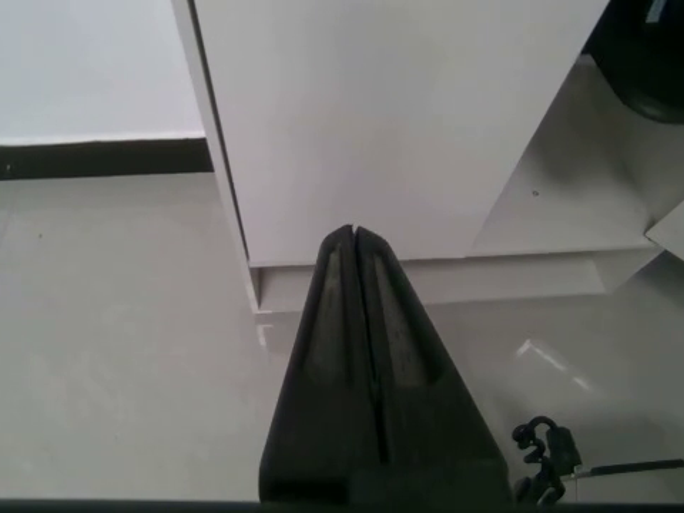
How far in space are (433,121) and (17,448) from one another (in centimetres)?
47.7

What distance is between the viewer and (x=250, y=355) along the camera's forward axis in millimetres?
494

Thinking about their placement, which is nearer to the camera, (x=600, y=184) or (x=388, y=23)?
(x=388, y=23)

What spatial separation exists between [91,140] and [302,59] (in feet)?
1.349

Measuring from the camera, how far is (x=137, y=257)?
53.8 centimetres

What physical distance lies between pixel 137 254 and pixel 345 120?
364 mm

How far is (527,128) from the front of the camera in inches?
12.03

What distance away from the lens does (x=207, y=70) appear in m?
0.244

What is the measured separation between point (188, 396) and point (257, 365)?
0.248 ft

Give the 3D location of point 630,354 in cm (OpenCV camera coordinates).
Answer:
(31.9, 10.9, 53.5)

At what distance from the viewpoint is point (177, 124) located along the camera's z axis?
1.775 feet

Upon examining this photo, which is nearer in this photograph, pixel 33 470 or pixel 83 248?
pixel 33 470

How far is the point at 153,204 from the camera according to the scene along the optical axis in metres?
0.575

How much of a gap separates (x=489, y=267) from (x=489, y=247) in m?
0.122

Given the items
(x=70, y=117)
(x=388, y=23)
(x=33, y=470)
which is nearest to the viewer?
(x=388, y=23)

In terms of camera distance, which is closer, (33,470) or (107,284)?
(33,470)

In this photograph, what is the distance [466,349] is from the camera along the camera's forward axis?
52.1 cm

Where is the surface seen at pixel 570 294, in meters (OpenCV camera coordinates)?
(0.265, 0.044, 0.559)

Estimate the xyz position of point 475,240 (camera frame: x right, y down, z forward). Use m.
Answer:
(0.113, -0.014, 0.411)

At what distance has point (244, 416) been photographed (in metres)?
0.461

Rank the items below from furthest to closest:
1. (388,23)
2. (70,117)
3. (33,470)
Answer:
(70,117) → (33,470) → (388,23)

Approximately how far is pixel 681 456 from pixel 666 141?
31.4 centimetres

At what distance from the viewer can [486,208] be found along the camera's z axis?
0.375 metres
